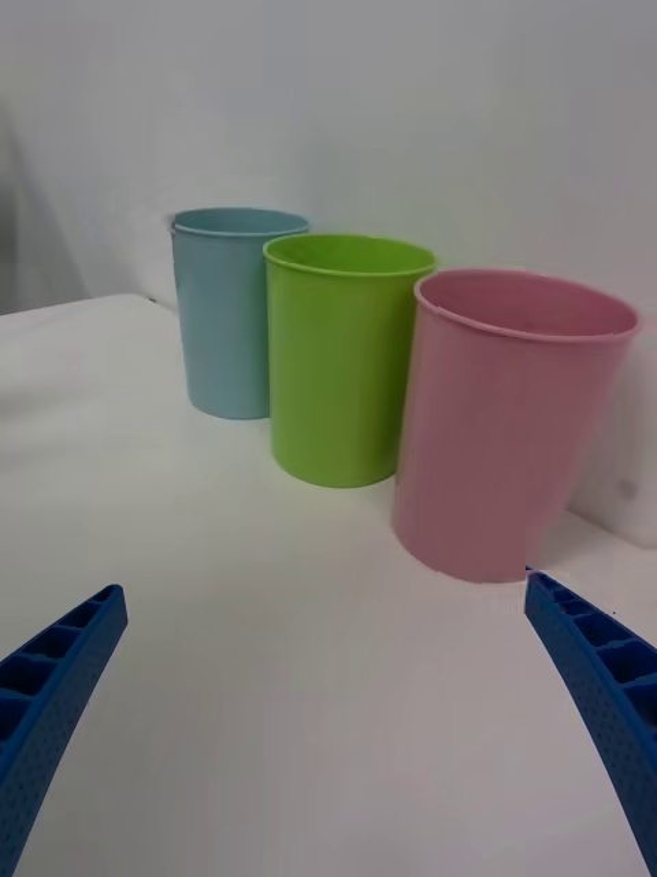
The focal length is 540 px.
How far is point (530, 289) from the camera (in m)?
0.464
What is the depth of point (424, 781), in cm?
31.5
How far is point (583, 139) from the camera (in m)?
0.427
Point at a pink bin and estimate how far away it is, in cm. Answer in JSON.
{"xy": [503, 400], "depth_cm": 36.8}
